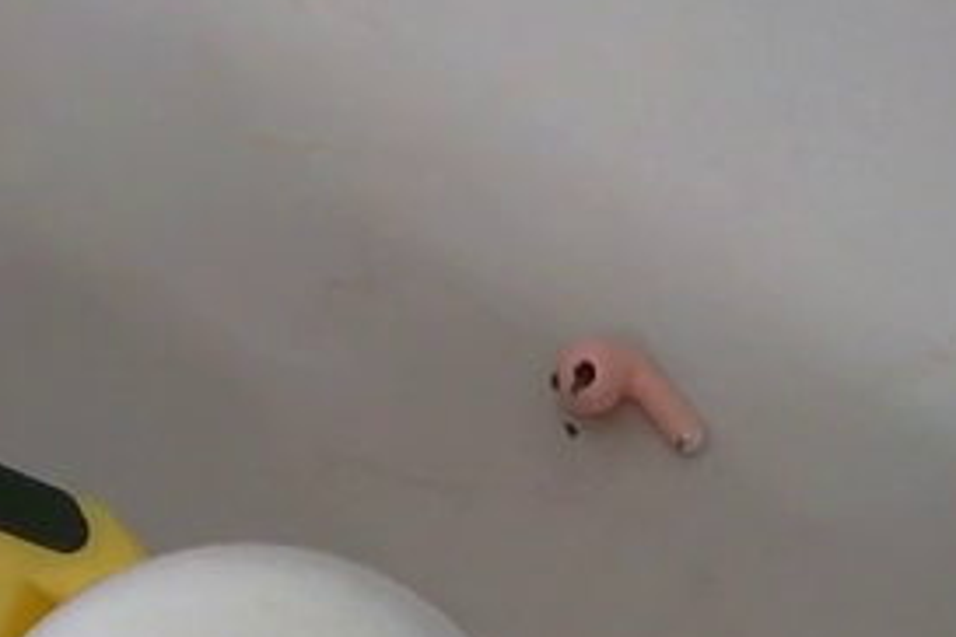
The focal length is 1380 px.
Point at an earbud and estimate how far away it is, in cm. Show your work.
Position in the image: (600, 376)
Edge pixels: (558, 365), (694, 411)
Size in the image = √((694 - 558)² + (411 - 365)²) = 144 px
Real size ≈ 2.8 cm
Distance from the camera = focal length × real size / size in the image = 1380 × 2.8 / 144 = 26.8 cm
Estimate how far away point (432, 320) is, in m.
0.298
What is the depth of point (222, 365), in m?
0.312
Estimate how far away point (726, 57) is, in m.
0.306
